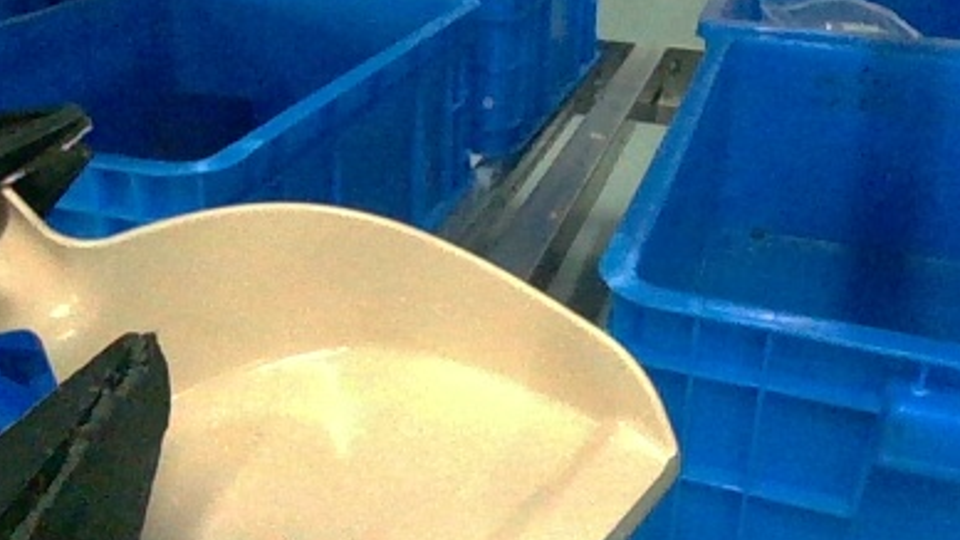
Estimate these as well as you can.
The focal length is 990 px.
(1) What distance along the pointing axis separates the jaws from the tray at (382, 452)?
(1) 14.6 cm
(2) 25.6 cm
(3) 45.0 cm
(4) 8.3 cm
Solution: 1
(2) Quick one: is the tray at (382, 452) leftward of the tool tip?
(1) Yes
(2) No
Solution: 1
